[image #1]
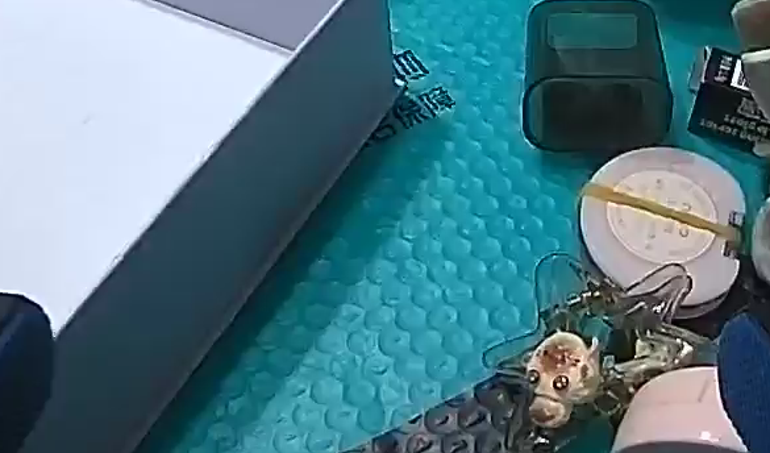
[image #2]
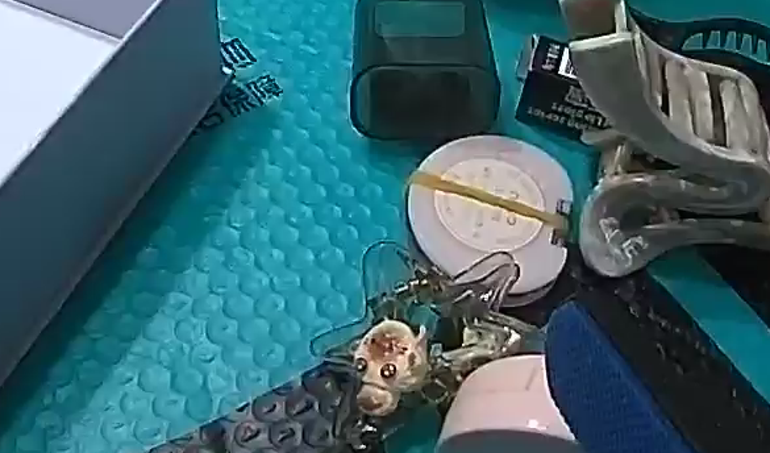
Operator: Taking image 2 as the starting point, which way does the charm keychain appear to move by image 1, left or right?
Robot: right
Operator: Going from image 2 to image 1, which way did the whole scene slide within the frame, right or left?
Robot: right
